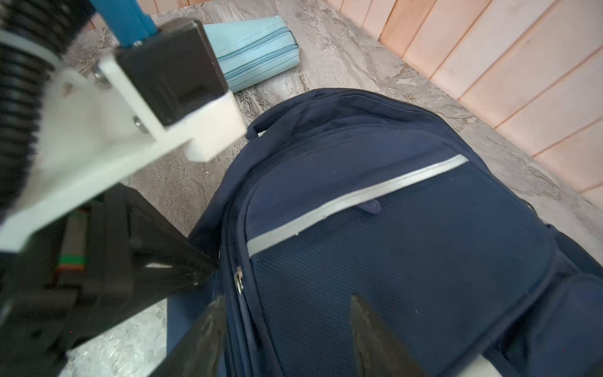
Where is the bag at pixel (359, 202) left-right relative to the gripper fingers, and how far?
Right by 5.8 centimetres.

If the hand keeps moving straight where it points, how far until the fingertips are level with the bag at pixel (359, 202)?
7.9 centimetres.

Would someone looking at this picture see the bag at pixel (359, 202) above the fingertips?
Yes.

